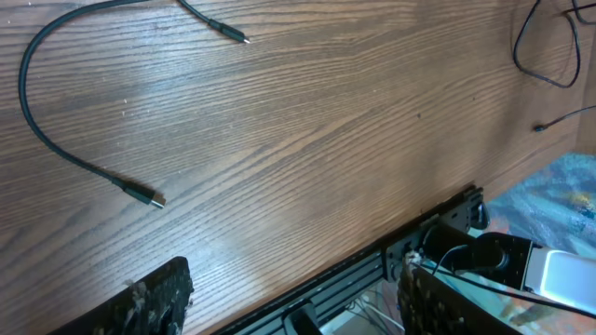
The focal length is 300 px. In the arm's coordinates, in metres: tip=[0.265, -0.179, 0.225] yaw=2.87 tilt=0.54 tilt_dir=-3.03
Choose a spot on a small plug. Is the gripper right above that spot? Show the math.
Small plug: at (230, 32)
Spot straight below the gripper: (179, 146)
Gap right in the image ≈ 0.055 m
Gap up in the image ≈ 0.108 m
Image right, in the arm's axes = (cos(yaw), sin(yaw)) = (cos(2.87), sin(2.87)) = (-0.963, 0.268)
Image up, in the arm's axes = (-sin(yaw), cos(yaw)) = (-0.268, -0.963)
Move = gap right · image right + gap up · image up = 0.055 · (-0.963, 0.268) + 0.108 · (-0.268, -0.963) = (-0.082, -0.089) m
Goal = tip + move = (0.265, -0.179) + (-0.082, -0.089) = (0.183, -0.268) m
Distance to move = √((-0.082)² + (-0.089)²) = 0.121 m
Lined up (within 0.02 m)? 0.121 ≥ 0.02, so no
